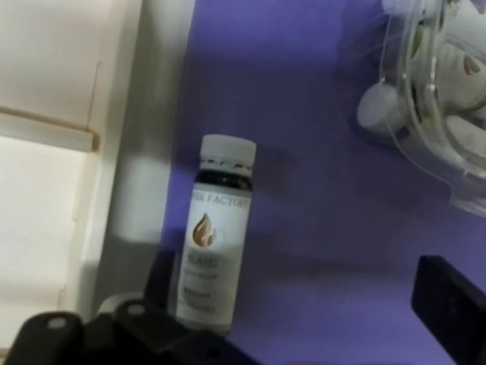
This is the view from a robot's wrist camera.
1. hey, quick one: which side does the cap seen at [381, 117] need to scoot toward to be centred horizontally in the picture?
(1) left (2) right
(1)
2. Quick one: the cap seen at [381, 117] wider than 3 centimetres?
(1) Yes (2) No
(2)
